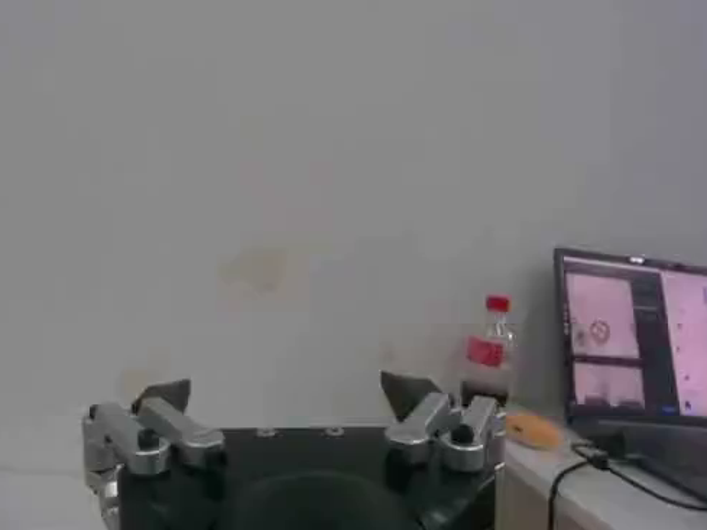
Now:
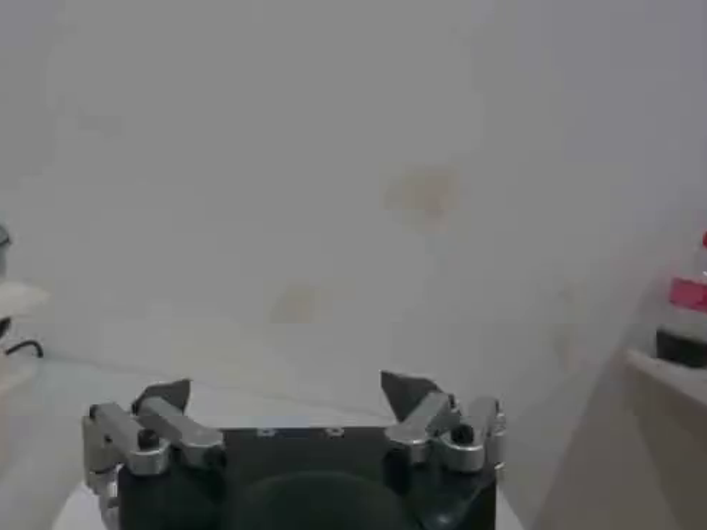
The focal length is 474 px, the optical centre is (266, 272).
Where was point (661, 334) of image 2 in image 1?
[464, 383]
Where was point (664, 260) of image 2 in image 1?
[463, 319]
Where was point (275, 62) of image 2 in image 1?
[102, 152]
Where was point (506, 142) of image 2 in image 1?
[322, 222]
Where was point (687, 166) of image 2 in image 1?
[470, 239]
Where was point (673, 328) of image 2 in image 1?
[472, 379]
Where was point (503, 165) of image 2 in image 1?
[321, 242]
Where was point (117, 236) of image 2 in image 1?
out of view
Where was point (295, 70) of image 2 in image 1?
[123, 158]
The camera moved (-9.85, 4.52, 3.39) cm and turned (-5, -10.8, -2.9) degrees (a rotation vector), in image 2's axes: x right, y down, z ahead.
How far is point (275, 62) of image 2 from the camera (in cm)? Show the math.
In image 1: (102, 152)
Lens distortion: small
Without the rotation = (102, 152) rotated by (5, 10.8, 2.9) degrees = (201, 107)
Parallax in x = 201 - 275 = -74 px
Pixels from centre = 201 - 266 = -65 px
Depth = (focal length · move right - pixels from centre · move ahead) / parallax = (474 · (-9.85) - (-65) · 3.39) / (-74) = (-4668.9 - (-220.35)) / (-74) = -4448.55 / (-74) = 60.1 cm
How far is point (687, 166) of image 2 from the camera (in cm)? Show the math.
In image 1: (470, 239)
Lens distortion: too large to triangulate
Depth ≈ 58.1 cm
